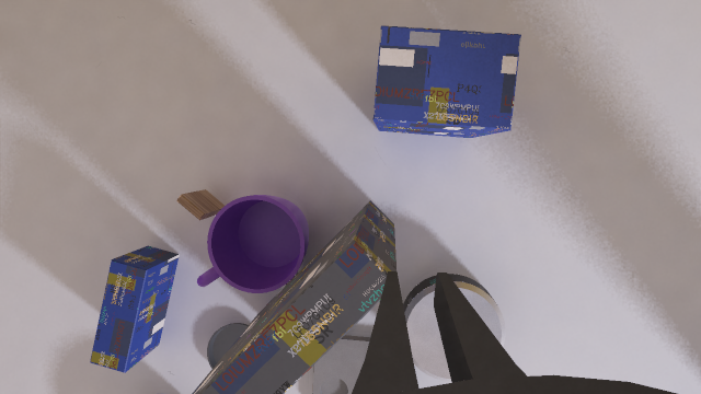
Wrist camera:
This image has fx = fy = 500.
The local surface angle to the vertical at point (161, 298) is 0°.
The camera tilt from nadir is 7°.
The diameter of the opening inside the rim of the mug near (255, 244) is 70 mm.
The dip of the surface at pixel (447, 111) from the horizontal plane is 0°.
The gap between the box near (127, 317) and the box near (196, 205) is 56 mm.
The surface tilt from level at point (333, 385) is 0°.
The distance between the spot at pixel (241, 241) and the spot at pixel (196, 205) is 60 mm.
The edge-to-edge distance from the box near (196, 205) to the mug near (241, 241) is 10 mm.
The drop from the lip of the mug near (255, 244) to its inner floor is 53 mm.
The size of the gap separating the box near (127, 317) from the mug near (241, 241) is 34 mm.
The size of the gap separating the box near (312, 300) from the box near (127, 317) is 84 mm.
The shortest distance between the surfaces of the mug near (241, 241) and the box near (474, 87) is 91 mm.
